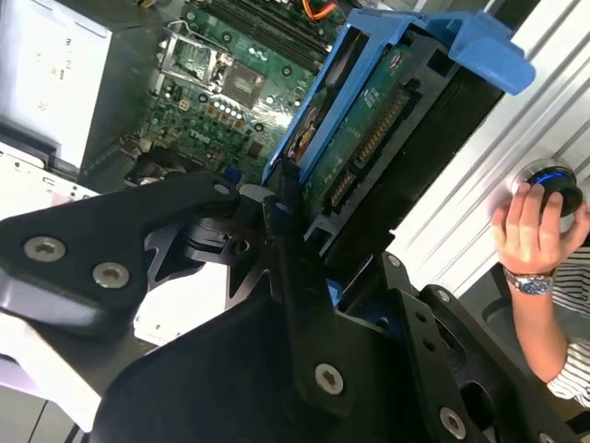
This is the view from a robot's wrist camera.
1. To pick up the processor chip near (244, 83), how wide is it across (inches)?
1.6
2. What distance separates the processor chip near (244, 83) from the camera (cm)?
42.4
